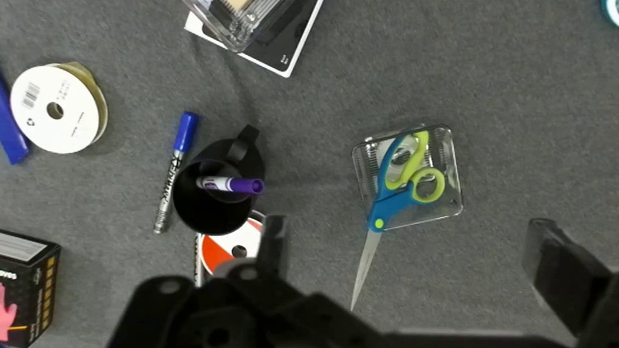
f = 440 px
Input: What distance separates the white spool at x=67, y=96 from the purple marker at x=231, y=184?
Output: 23.0 cm
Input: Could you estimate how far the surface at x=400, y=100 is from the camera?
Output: 49.9 cm
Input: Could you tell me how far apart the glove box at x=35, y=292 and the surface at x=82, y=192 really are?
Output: 13.6 cm
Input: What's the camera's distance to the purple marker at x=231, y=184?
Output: 42.4 cm
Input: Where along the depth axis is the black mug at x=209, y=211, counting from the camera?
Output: 47.2 cm
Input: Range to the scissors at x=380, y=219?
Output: 45.4 cm
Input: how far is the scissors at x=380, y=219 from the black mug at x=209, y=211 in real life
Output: 18.0 cm
